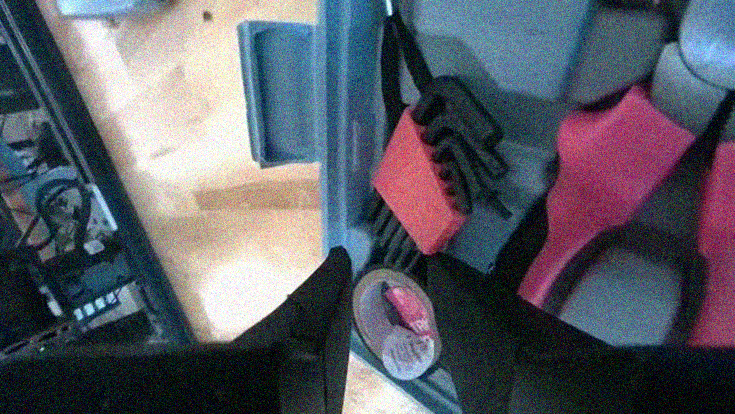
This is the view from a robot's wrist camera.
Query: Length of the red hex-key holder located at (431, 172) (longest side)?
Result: I'd put the red hex-key holder located at (431, 172) at 3.5 cm.
